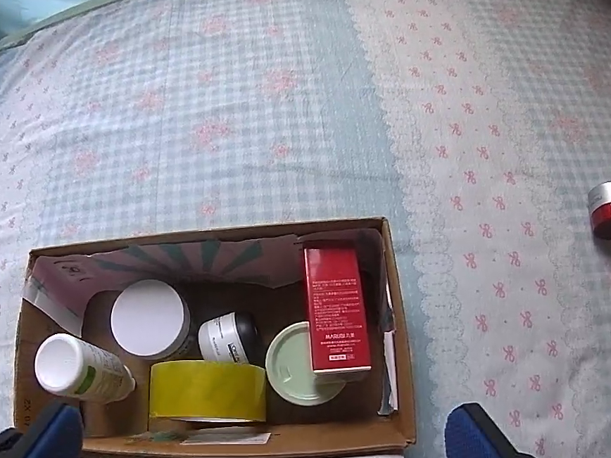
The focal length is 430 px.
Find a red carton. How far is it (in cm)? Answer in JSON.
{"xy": [336, 307], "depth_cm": 31.6}
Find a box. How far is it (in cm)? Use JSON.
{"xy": [250, 269], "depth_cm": 38.1}
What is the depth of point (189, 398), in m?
0.307
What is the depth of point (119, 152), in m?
0.505
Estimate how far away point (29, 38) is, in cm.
64.7
